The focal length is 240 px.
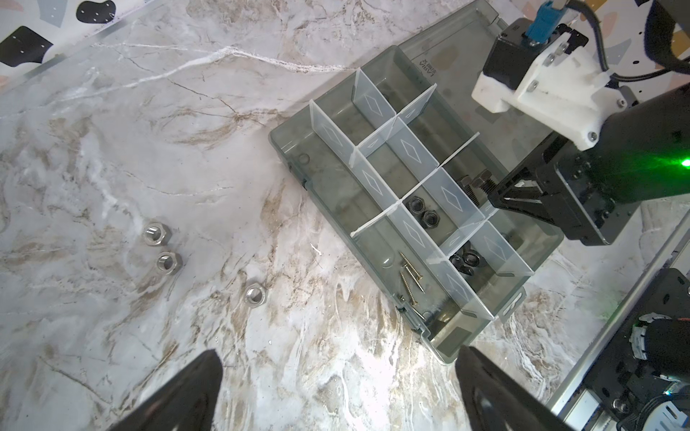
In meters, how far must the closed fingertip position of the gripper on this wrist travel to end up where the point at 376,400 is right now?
0.225

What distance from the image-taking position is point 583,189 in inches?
6.26

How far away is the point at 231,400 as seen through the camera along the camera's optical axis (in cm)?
26.2

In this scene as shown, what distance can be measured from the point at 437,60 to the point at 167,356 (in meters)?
0.500

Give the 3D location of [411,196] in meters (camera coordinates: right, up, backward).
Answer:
(0.092, 0.037, -0.317)

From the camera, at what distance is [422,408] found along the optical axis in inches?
10.80

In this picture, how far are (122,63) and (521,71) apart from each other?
457 mm

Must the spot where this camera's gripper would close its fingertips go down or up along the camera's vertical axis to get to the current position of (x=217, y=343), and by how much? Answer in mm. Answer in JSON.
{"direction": "down", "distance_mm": 71}

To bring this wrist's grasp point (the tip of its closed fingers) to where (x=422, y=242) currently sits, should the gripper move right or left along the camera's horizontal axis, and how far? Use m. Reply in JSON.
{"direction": "right", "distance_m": 0.092}

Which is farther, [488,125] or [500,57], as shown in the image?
[488,125]

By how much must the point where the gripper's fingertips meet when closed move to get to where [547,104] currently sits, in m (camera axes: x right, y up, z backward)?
(0.142, 0.129, -0.071)

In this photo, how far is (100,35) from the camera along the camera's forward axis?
33.3 cm

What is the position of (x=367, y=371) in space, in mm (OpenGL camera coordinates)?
(30, -154, -277)

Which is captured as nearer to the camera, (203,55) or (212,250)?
(212,250)

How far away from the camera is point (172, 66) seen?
0.329 m

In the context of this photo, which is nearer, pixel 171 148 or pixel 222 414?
pixel 222 414

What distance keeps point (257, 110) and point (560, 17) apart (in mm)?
304

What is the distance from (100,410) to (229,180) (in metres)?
0.263

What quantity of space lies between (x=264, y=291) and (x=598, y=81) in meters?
0.316

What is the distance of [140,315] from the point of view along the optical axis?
0.270m

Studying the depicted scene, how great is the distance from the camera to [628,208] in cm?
16.5

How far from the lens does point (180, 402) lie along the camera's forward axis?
71mm

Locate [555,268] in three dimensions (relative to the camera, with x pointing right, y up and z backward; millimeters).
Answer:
(280, -50, -316)

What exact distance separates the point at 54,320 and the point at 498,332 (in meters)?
0.507

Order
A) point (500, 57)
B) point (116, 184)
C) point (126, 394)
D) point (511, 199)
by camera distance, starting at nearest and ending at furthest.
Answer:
point (500, 57) < point (511, 199) < point (126, 394) < point (116, 184)

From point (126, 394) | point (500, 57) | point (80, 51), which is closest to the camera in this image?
point (500, 57)

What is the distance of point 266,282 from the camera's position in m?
0.286
